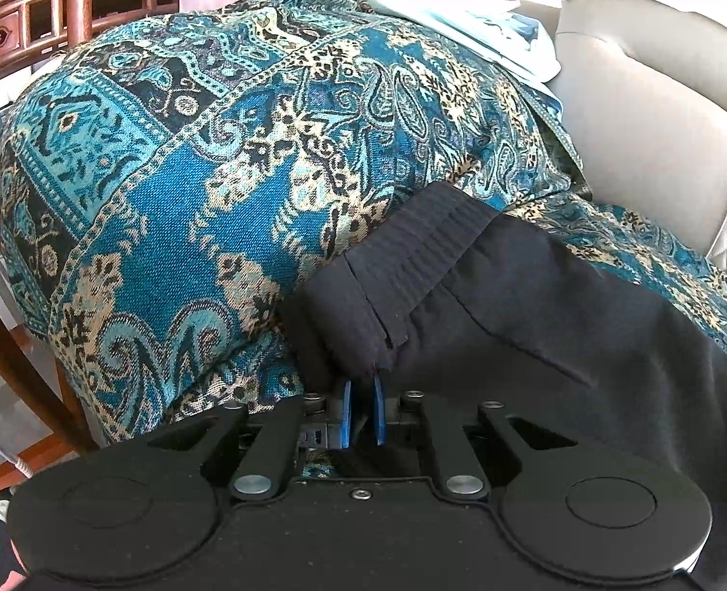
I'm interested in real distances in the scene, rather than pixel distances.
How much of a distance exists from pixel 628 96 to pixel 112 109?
22.13 inches

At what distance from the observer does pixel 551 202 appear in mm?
354

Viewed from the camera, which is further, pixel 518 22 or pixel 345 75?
pixel 518 22

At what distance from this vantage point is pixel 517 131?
0.333 m

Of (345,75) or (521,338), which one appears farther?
(345,75)

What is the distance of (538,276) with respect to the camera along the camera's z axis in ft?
0.602

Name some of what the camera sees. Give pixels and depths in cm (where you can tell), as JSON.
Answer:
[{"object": "wooden chair", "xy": [39, 17]}, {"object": "blue patterned throw", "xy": [169, 191], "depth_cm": 13.6}, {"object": "black pants", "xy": [531, 297], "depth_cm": 18.0}]

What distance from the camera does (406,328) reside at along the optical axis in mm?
167

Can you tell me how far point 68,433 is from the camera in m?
0.415

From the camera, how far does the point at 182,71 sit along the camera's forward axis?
0.145 metres

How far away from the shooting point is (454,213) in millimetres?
198

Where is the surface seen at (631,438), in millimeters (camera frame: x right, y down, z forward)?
(130, 70, 128)

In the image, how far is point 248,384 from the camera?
0.157 m

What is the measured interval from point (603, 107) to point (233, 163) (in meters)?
0.489

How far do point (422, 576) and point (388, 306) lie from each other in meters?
0.132

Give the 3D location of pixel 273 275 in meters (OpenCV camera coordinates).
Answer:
(-0.043, -0.010, 0.171)

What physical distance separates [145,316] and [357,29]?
0.940ft

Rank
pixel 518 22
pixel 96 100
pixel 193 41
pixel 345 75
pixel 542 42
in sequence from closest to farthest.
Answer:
pixel 96 100
pixel 193 41
pixel 345 75
pixel 542 42
pixel 518 22
